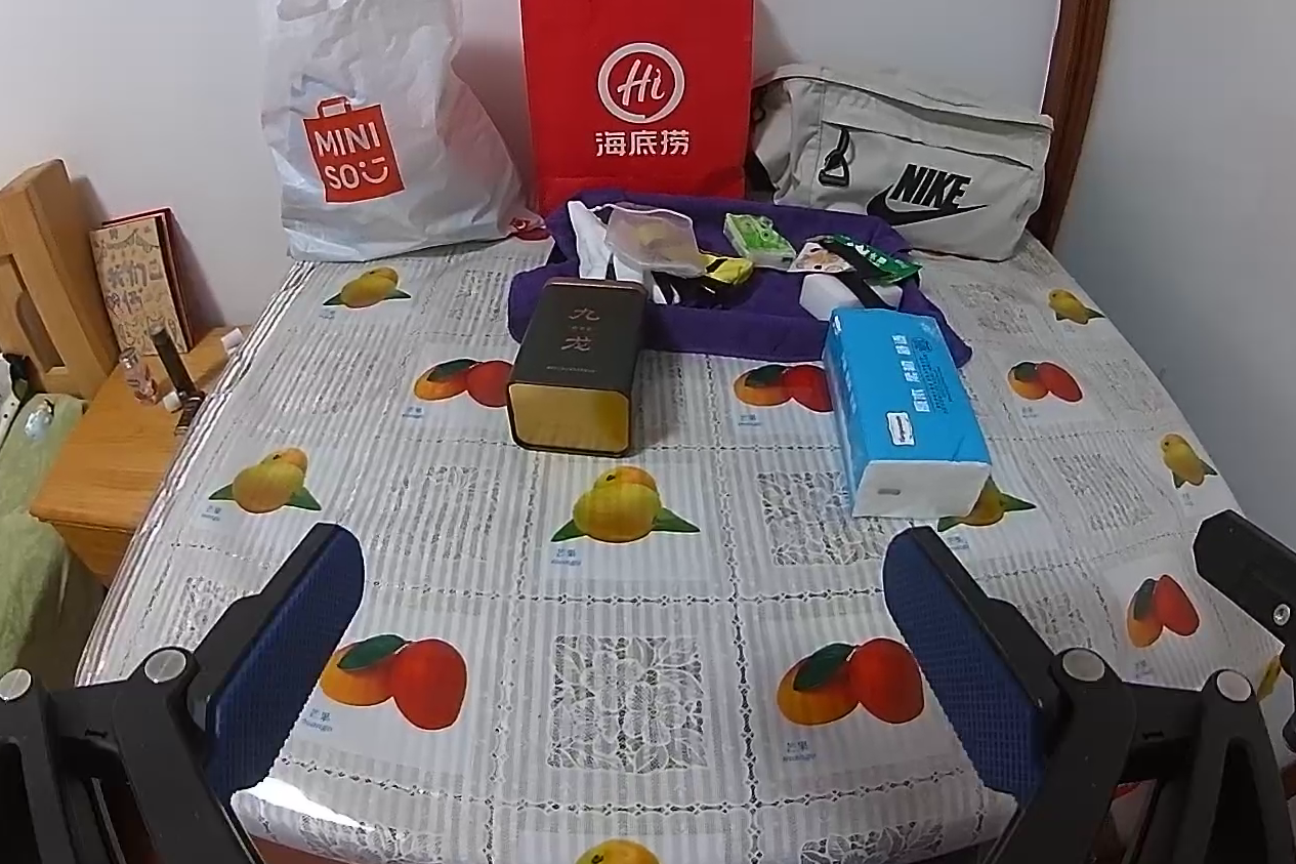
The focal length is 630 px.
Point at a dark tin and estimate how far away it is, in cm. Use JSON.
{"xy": [578, 367], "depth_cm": 39.7}
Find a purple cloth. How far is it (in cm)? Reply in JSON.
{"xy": [705, 325], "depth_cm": 49.0}
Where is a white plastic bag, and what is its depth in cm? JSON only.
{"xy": [367, 101], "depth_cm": 48.8}
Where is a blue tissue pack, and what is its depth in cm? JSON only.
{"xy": [907, 409], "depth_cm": 36.9}
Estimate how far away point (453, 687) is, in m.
0.289
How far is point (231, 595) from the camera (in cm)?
31.4
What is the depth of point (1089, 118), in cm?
66.8
